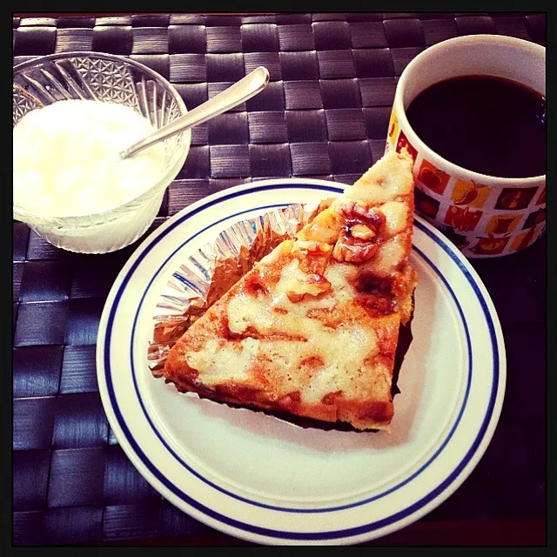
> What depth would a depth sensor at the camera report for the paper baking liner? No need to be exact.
approximately 415 millimeters
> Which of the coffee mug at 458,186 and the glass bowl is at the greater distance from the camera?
the glass bowl
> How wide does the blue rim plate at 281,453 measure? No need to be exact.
approximately 166 millimeters
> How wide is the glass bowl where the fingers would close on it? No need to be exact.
approximately 98 millimeters
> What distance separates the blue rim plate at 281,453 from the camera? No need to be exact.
approximately 369 millimeters
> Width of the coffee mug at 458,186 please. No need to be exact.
approximately 72 millimeters
